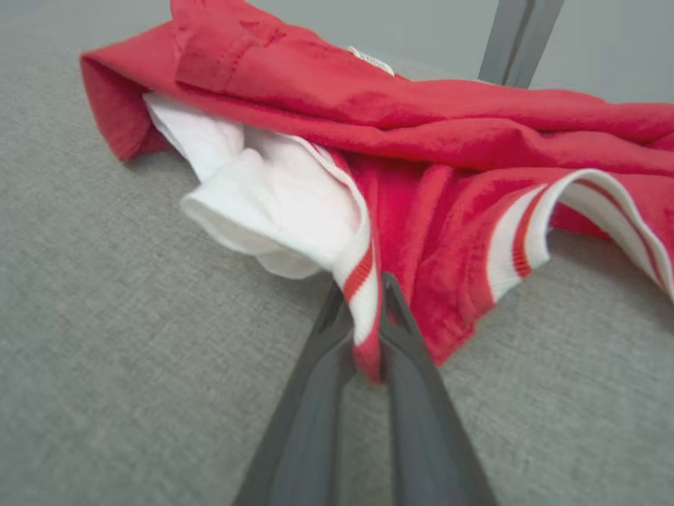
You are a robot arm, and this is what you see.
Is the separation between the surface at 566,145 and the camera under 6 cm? no
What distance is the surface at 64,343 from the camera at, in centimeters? 10.9 cm
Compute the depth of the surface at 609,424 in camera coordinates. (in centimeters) 9.1 cm
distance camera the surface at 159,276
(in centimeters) 12.3 cm
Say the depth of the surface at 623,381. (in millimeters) 98 mm
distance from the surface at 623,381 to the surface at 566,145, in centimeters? 9.3 cm
